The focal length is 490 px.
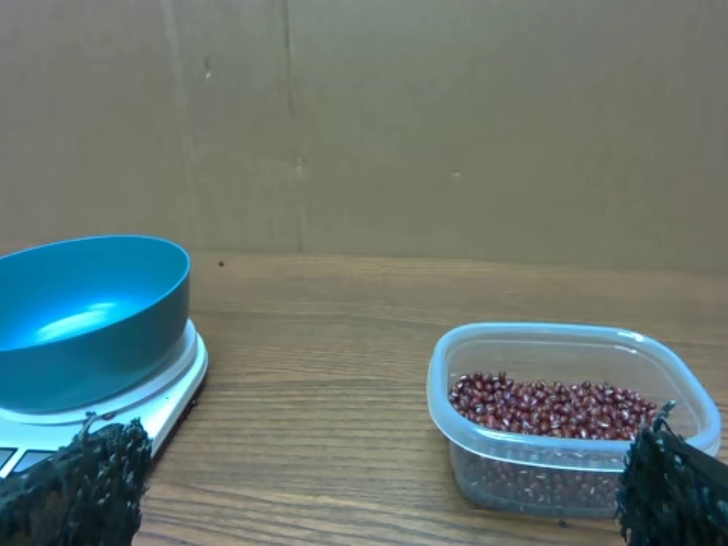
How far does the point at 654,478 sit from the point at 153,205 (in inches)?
26.34

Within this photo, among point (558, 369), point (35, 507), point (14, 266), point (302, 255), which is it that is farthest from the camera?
point (302, 255)

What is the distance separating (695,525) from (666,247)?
0.596 m

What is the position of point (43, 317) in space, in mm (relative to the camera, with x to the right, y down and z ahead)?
(-256, 36, 407)

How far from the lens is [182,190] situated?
0.640 meters

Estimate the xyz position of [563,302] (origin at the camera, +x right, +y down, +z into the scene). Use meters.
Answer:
(0.214, 0.032, 0.517)

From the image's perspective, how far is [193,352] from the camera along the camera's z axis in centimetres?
39.6

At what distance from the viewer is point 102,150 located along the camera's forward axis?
0.634 metres

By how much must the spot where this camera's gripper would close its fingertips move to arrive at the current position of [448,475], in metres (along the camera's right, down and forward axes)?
(0.050, 0.097, 0.222)

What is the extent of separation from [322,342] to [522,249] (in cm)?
29.2

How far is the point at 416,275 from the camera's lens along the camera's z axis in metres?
0.586

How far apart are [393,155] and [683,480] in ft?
1.749

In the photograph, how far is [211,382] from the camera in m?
0.410

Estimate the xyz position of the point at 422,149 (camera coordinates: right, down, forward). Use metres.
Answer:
(0.069, -0.144, 0.572)

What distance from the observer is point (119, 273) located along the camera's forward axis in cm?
42.9

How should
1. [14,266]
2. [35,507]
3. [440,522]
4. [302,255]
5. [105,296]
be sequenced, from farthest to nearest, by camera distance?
1. [302,255]
2. [105,296]
3. [14,266]
4. [440,522]
5. [35,507]

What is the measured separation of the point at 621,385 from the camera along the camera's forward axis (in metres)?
0.329

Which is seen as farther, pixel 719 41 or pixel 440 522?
pixel 719 41

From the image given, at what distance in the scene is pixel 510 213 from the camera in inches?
23.13

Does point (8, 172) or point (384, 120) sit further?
point (8, 172)

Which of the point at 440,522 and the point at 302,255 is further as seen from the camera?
the point at 302,255

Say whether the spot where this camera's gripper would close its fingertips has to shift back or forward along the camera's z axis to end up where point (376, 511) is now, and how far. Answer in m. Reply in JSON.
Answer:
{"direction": "forward", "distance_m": 0.200}

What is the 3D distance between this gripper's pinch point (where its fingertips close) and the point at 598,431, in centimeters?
25.1

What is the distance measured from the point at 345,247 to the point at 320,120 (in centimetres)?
16.1

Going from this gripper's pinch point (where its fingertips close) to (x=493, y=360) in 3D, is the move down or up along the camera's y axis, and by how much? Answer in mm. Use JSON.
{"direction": "down", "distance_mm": 27}

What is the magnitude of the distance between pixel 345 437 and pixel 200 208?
1.337ft

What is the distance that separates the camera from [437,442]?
0.343 metres
